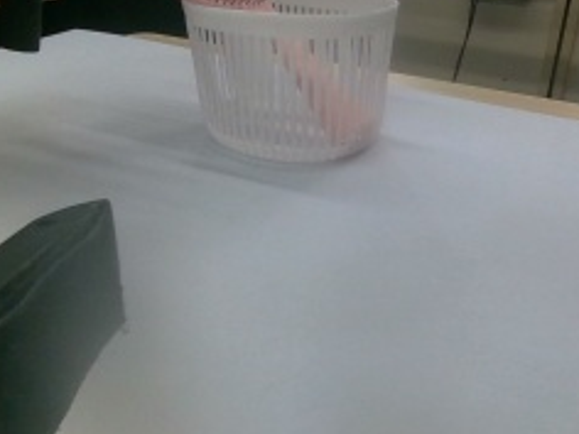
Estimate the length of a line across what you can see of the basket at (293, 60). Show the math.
True size ≈ 12.5 cm
Edges: (195, 59), (393, 25)
Size in pixels = √((393 - 195)² + (59 - 25)²) = 201 px
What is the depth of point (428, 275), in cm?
24.2
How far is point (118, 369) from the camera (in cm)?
19.6
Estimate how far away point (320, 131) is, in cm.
32.3
